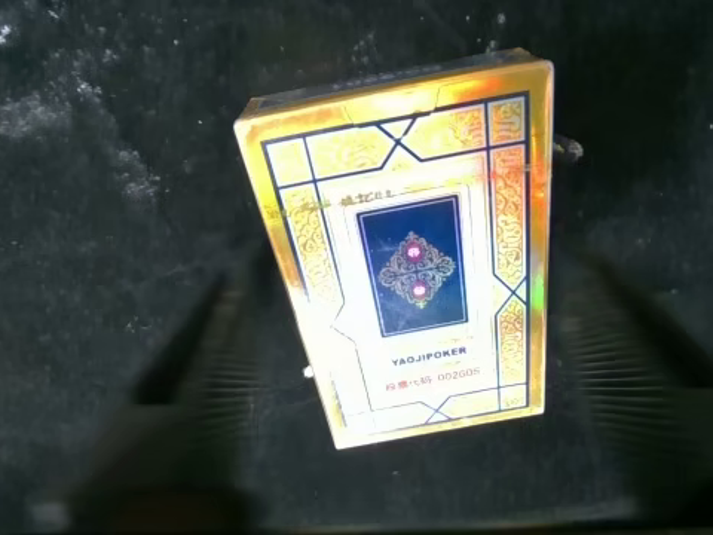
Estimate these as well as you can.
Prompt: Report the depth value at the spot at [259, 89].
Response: Roughly 9.6 centimeters.

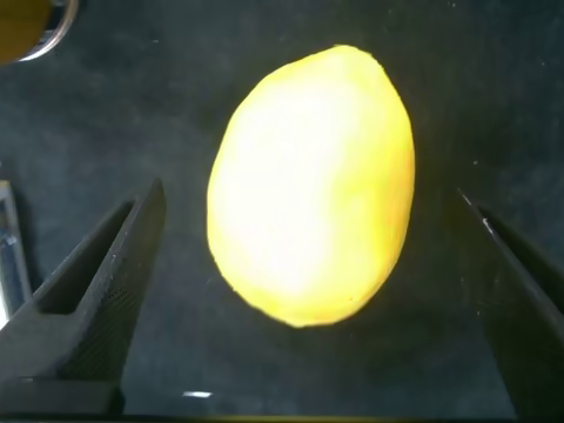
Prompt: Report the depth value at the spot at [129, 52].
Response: Roughly 13.1 centimeters.

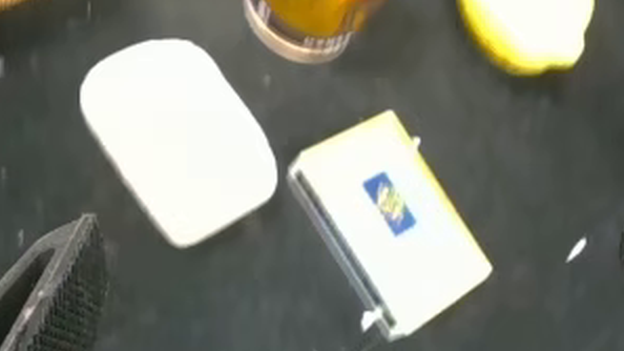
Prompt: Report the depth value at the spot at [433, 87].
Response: Roughly 39.3 centimeters.

